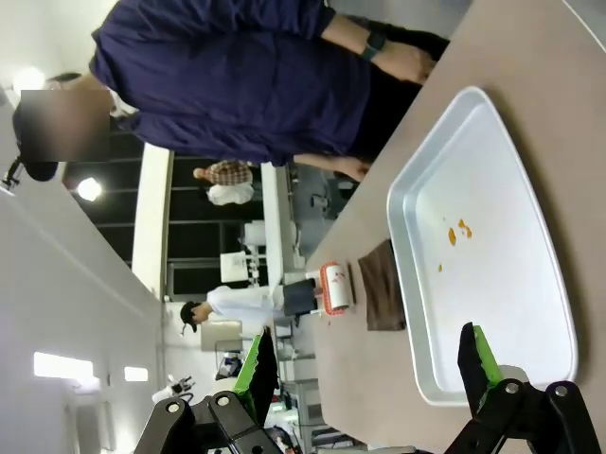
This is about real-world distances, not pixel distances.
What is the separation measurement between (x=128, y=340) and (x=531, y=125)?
4471 mm

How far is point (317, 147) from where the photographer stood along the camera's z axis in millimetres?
823

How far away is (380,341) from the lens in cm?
66.7

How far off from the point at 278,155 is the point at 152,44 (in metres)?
0.40

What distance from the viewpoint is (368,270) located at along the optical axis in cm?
69.7

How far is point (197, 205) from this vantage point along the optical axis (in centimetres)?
639.1

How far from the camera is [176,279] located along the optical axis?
19.449 ft

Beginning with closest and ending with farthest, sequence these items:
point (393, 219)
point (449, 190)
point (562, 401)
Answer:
point (562, 401) < point (449, 190) < point (393, 219)

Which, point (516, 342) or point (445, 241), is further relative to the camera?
point (445, 241)

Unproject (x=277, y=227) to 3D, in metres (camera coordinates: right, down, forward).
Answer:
(-0.124, -0.062, 2.140)

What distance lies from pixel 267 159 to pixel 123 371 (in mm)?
3700

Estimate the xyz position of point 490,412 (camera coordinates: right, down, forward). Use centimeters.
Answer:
(5.0, 4.6, 7.2)

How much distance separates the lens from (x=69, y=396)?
2.09m

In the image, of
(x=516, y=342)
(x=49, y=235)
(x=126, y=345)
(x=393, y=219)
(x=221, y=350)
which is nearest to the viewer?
(x=516, y=342)

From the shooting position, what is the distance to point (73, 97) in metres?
0.54

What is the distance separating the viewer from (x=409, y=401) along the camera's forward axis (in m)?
0.53

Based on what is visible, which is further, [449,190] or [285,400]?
[285,400]

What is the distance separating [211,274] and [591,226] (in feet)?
20.40

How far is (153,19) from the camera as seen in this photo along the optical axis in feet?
1.75

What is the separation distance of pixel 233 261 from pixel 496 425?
543.2cm

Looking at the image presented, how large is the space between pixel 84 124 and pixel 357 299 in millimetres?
705

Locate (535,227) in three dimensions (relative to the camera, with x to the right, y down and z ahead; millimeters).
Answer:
(239, -10, 291)

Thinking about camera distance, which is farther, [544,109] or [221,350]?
[221,350]
